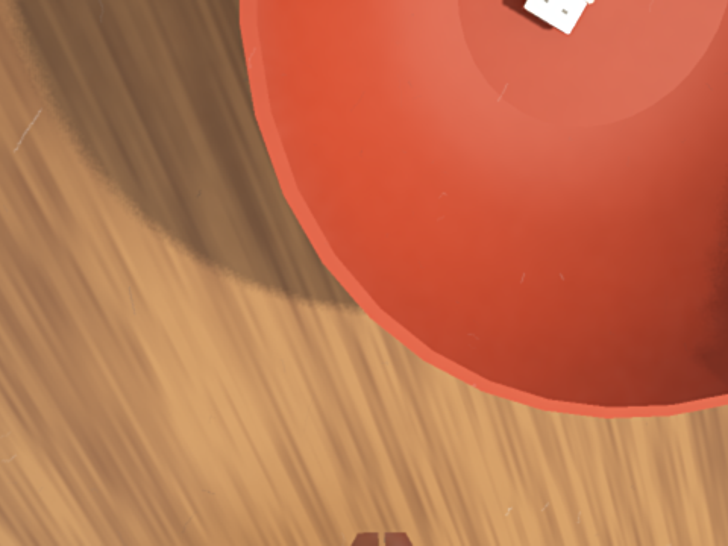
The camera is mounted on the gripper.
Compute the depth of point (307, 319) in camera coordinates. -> 9.6 inches
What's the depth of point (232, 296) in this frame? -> 9.4 inches
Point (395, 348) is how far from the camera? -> 10.0 inches
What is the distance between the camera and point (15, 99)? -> 8.2 inches
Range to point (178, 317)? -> 9.4 inches
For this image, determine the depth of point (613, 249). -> 9.0 inches
